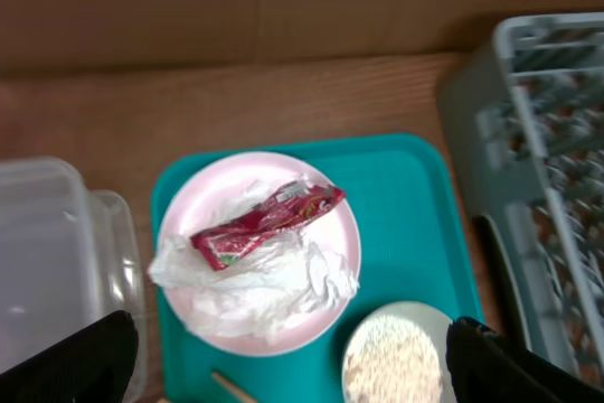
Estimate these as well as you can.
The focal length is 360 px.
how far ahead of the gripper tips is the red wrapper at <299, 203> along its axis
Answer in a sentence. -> Ignoring sideways offset, the red wrapper at <299, 203> is ahead of the fingertips along the approach axis by 0.231 meters.
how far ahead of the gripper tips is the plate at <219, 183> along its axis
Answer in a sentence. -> Ignoring sideways offset, the plate at <219, 183> is ahead of the fingertips along the approach axis by 0.258 meters.
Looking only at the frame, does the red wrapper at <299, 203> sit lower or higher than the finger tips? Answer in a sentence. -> The red wrapper at <299, 203> is higher in the frame.
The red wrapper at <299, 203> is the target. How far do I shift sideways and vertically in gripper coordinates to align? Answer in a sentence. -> Aligning the claw with the red wrapper at <299, 203> in gripper coordinates takes 0.005 meters to the right and 0.076 meters down.
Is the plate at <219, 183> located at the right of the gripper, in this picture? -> Nope
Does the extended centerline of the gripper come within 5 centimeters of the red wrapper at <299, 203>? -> Nope
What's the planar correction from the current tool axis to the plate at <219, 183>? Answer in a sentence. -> To line the gripper up with the plate at <219, 183> in its own frame, it should move 0.073 meters to the left and 0.067 meters down.
